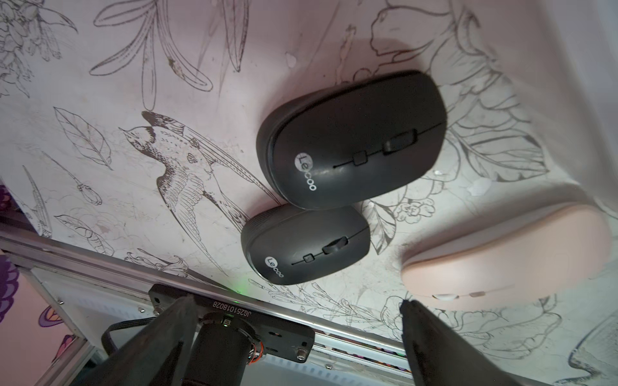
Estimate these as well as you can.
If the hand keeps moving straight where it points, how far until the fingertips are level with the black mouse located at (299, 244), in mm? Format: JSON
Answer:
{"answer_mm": 51}
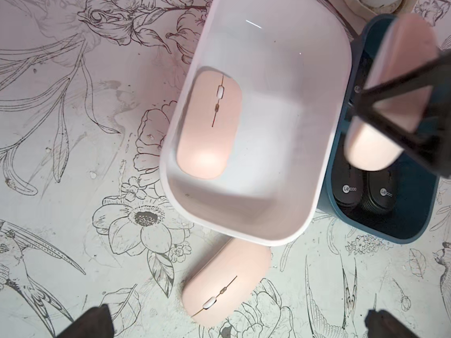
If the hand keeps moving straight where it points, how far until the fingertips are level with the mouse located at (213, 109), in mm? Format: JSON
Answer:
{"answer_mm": 222}
